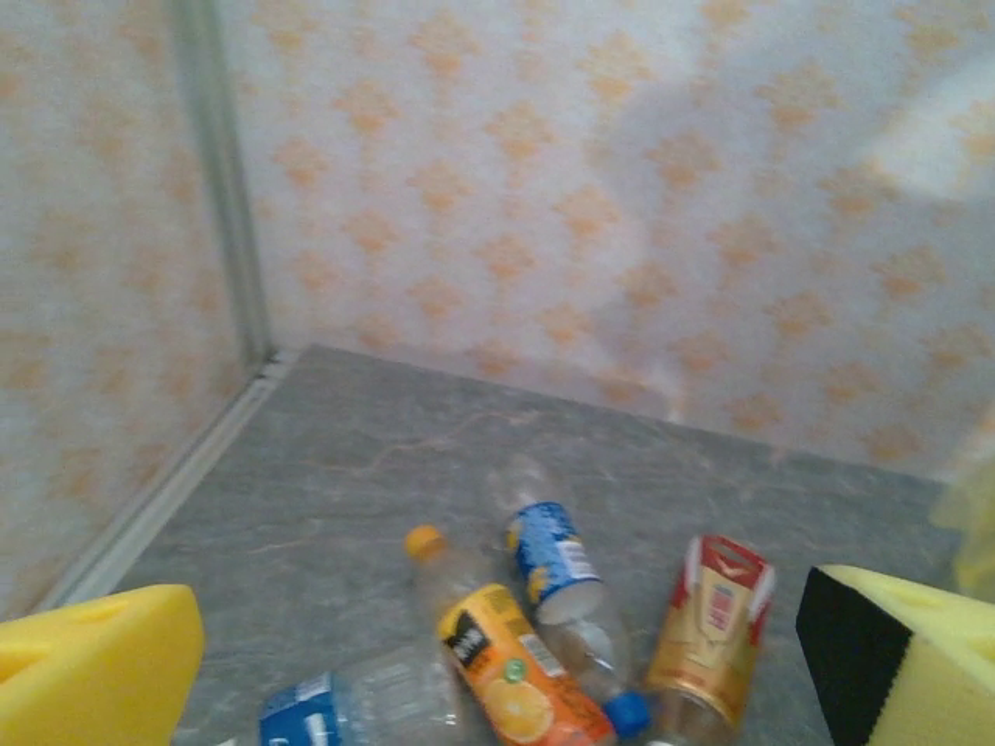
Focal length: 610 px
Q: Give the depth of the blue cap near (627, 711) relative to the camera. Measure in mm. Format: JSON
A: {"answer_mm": 397}
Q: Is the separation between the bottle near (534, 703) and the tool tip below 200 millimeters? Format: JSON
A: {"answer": false}
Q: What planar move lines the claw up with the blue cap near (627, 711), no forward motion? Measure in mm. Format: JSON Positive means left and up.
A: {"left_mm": -86, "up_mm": -299}
